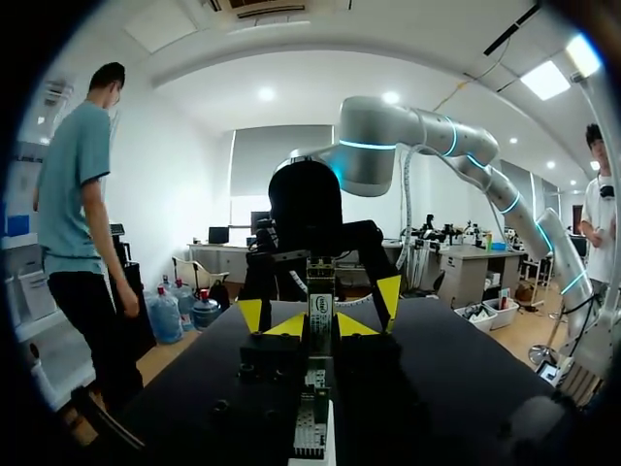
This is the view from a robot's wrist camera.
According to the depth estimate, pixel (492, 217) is 2.20 meters from the camera.
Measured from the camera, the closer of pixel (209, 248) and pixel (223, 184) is pixel (209, 248).
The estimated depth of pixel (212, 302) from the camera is 1.39 meters.
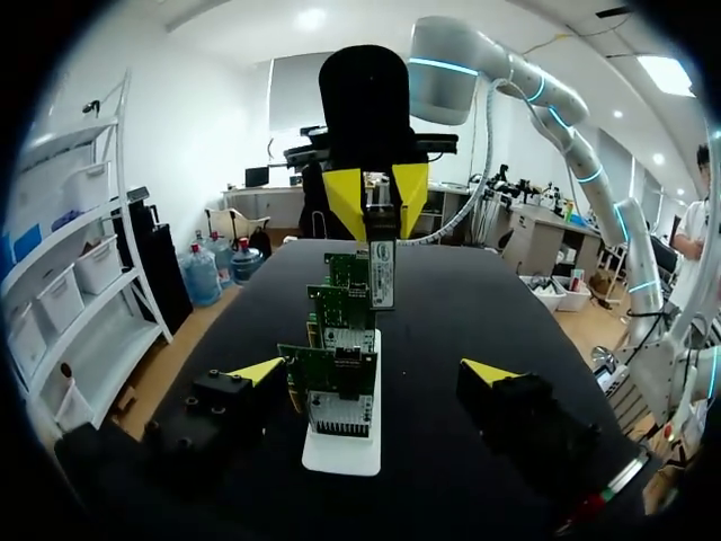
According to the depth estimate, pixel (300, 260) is 0.60 meters from the camera.
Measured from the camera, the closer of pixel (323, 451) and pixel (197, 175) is pixel (323, 451).
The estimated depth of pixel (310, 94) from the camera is 2.28 meters.
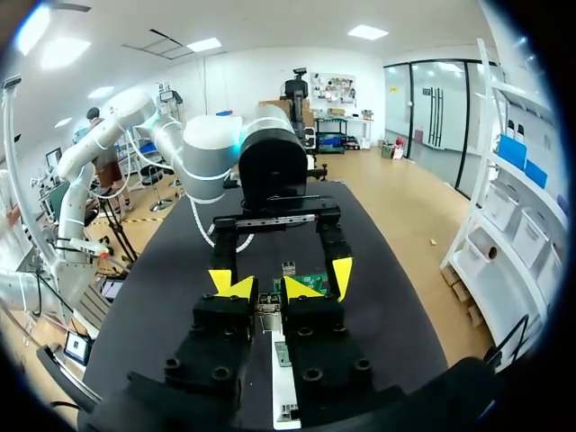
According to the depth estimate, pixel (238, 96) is 3.13 meters from the camera.
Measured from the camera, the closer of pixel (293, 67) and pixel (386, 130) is pixel (293, 67).
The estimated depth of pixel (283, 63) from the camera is 2.86 meters.
